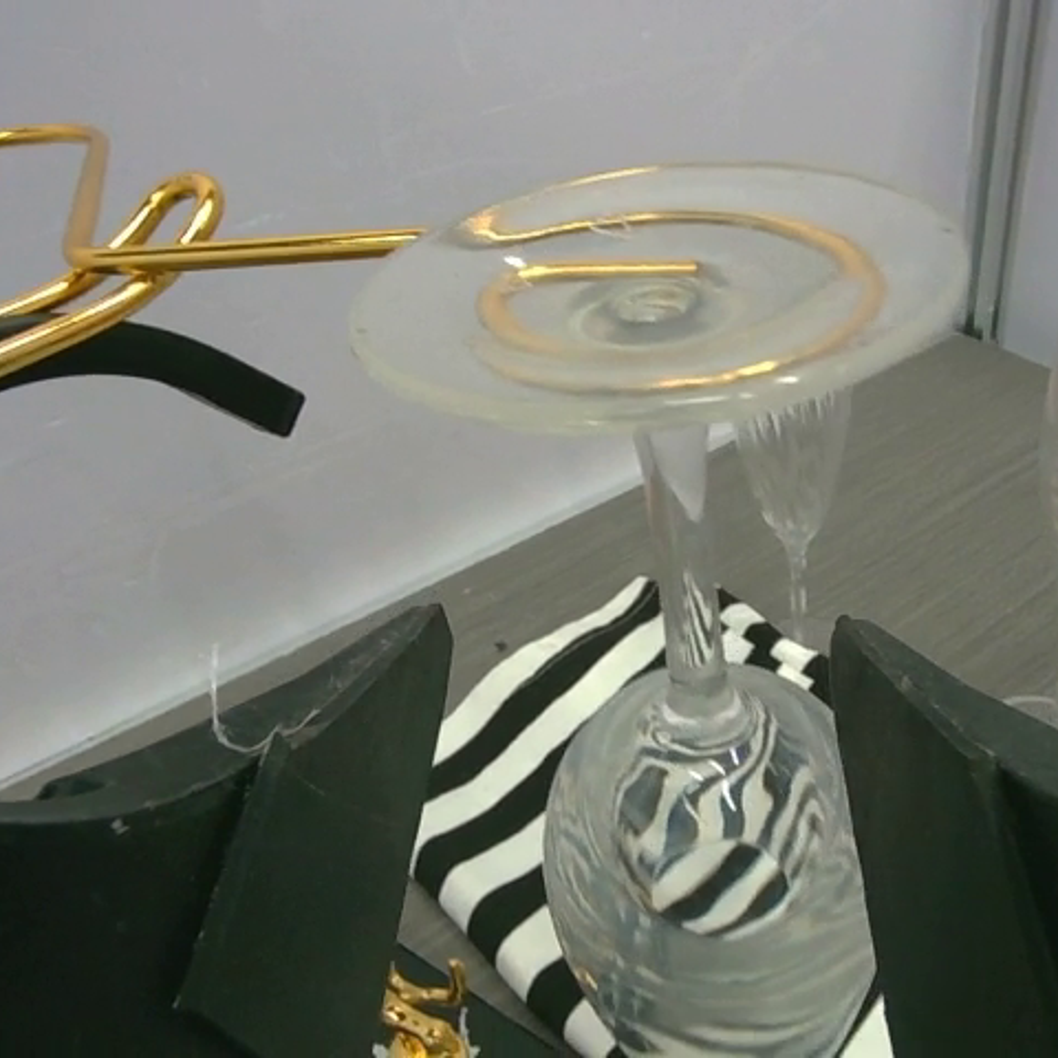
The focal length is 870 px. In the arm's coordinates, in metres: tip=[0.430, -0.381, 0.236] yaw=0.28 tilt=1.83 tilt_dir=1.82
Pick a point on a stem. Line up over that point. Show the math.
Stem: pixel (673, 523)
Where the gripper would land: (638, 631)
Gap right in the image ≈ 0.008 m
Gap up in the image ≈ -0.011 m, ignoring height (the point only appears above the landing spot because of the viewpoint)
Image right, in the arm's axes = (cos(yaw), sin(yaw)) = (cos(0.28), sin(0.28)) = (0.961, 0.276)
Image up, in the arm's axes = (-sin(yaw), cos(yaw)) = (-0.276, 0.961)
Move = gap right · image right + gap up · image up = 0.008 · (0.961, 0.276) + (-0.011) · (-0.276, 0.961) = (0.011, -0.008) m
Goal = tip + move = (0.430, -0.381) + (0.011, -0.008) = (0.441, -0.389) m
Length of the move = √(0.011² + (-0.008)²) = 0.014 m
Lined up to begin with (within 0.02 m)? 0.014 < 0.02, so yes
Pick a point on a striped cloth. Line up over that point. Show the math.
Striped cloth: pixel (505, 737)
Where the gripper would land: (638, 631)
Gap right in the image ≈ -0.087 m
Gap up in the image ≈ 0.163 m, ignoring height (the point only appears below the landing spot because of the viewpoint)
Image right, in the arm's axes = (cos(yaw), sin(yaw)) = (cos(0.28), sin(0.28)) = (0.961, 0.276)
Image up, in the arm's axes = (-sin(yaw), cos(yaw)) = (-0.276, 0.961)
Move = gap right · image right + gap up · image up = -0.087 · (0.961, 0.276) + 0.163 · (-0.276, 0.961) = (-0.129, 0.133) m
Goal = tip + move = (0.430, -0.381) + (-0.129, 0.133) = (0.301, -0.248) m
Length of the move = √((-0.129)² + 0.133²) = 0.185 m
Lined up to begin with (within 0.02 m)? 0.185 ≥ 0.02, so no
